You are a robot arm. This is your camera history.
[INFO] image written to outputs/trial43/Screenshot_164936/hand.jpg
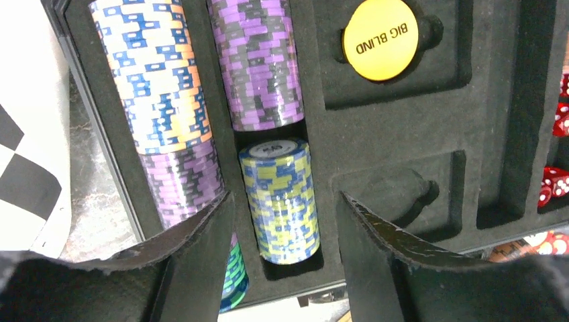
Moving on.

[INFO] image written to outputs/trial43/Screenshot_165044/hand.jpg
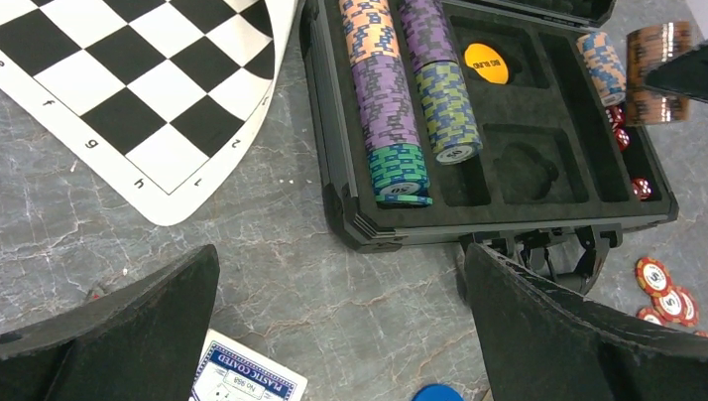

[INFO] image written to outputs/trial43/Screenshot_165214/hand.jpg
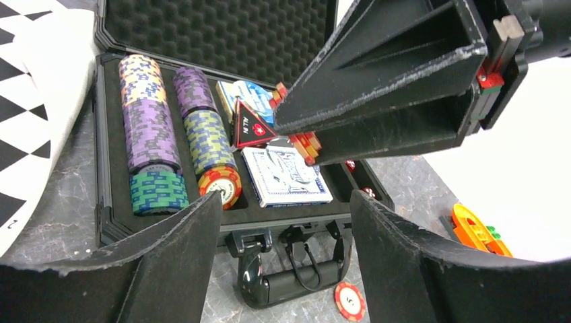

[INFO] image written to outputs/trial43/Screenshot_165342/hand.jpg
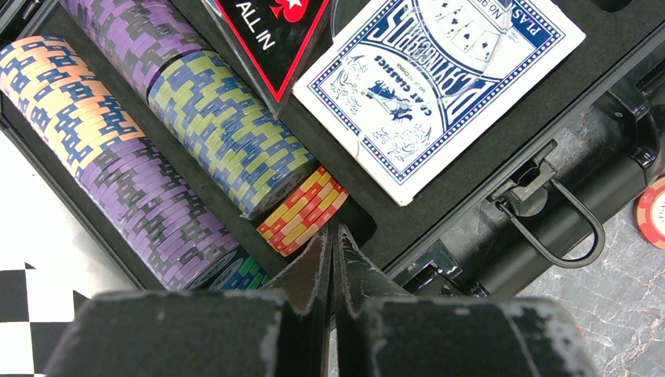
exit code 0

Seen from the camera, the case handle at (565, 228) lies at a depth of 15.6cm.
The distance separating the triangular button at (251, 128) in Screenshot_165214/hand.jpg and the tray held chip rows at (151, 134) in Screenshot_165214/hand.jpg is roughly 10.7cm.
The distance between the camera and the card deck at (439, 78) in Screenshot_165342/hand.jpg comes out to 12.6cm.
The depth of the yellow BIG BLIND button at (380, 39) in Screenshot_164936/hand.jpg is 17.3cm.
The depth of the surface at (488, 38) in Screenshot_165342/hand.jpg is 12.2cm.
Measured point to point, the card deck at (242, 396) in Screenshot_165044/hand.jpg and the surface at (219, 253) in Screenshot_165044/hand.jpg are 8.7cm apart.
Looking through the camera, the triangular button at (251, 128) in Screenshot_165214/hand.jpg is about 31.1cm away.
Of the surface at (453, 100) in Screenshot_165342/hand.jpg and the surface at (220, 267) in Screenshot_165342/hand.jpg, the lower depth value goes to the surface at (453, 100) in Screenshot_165342/hand.jpg.
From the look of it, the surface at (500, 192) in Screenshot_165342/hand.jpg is 13.3cm from the camera.
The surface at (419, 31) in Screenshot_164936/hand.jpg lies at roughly 17.7cm from the camera.
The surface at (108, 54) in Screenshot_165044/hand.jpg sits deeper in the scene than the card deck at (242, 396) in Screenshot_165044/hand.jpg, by 5.6cm.
